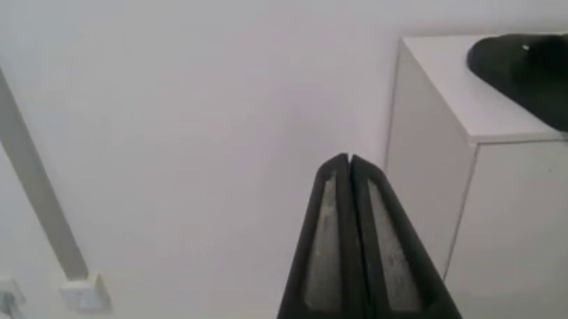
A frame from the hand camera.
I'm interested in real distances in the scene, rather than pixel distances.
**Measure the straight-line distance from pixel (167,277) to pixel (297,101).**
about 43.5 cm

**Between pixel (213,87) and pixel (386,4), what's the distance?**
about 26.3 cm

**Tell me the distance from the camera to pixel (297,101).**
about 68.6 cm

**Find the distance between pixel (230,108) and pixel (423,73).**
about 28.6 cm

**Find the depth of pixel (213,87).**
about 66.9 cm

**Depth to pixel (230,108), please.**
about 68.8 cm

**Along the viewing direction, how far away is pixel (167,277)?**
about 87.4 cm

**Range to pixel (386,4)?**
about 61.8 cm

